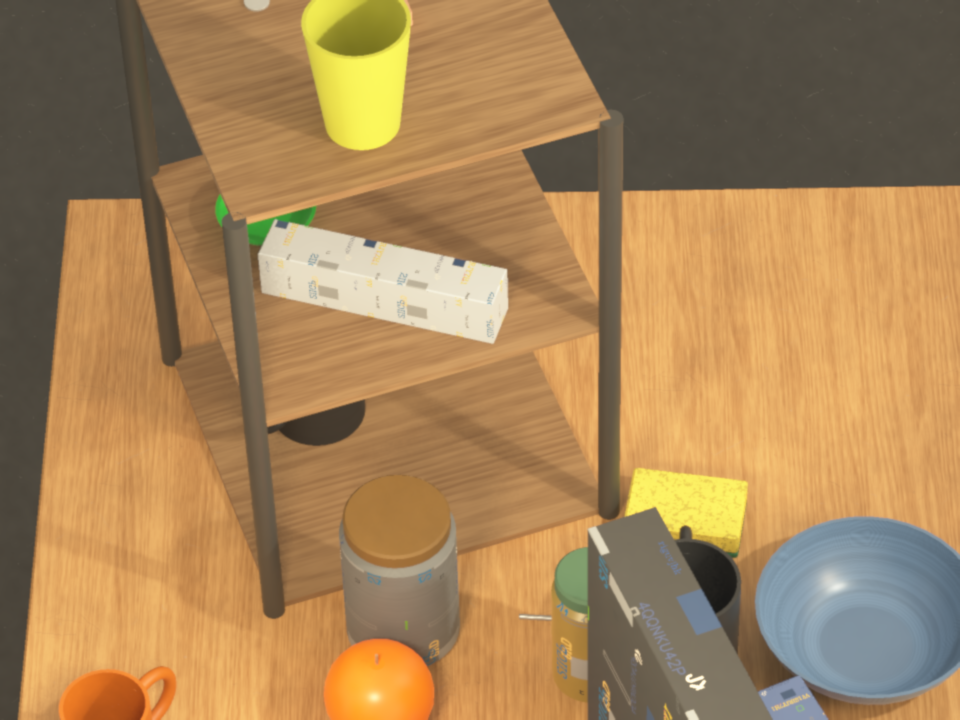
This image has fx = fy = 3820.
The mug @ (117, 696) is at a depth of 2.89 m.
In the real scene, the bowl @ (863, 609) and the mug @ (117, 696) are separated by 0.59 m, point to point.
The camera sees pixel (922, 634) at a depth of 2.97 m.
